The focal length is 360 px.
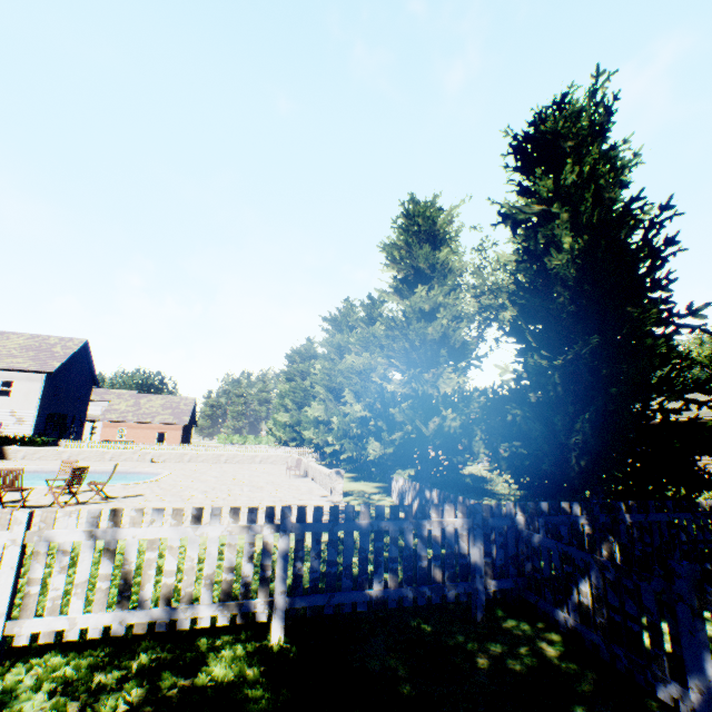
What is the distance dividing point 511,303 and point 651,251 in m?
3.43

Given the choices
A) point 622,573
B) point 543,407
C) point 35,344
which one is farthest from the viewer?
point 35,344

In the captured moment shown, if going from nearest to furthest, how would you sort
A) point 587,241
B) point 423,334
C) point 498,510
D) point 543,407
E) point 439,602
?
point 439,602
point 498,510
point 587,241
point 543,407
point 423,334

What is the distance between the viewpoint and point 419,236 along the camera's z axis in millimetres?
16172

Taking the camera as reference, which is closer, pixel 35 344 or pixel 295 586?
pixel 295 586

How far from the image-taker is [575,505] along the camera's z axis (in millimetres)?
5609

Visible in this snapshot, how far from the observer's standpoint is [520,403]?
29.7ft

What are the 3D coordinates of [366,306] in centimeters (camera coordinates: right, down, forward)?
(61, -287, 2067)

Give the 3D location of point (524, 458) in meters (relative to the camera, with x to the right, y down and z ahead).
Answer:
(3.89, 2.38, 8.23)

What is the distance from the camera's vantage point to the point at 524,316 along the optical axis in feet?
30.6

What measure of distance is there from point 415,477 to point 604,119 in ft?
45.7

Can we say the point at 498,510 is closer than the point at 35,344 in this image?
Yes

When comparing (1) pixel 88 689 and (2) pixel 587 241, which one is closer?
(1) pixel 88 689

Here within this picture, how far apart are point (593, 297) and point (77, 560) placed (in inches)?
463

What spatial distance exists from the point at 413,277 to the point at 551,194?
7106 millimetres

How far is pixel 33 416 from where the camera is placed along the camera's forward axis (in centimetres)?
3078

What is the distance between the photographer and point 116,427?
4956 centimetres

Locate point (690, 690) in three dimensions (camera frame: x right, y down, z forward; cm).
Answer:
(273, 273, 291)

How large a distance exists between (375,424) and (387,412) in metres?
0.87

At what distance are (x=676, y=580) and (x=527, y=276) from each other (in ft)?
24.8

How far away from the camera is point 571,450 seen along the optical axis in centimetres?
750

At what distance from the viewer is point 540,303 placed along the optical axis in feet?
31.1

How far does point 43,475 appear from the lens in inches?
766
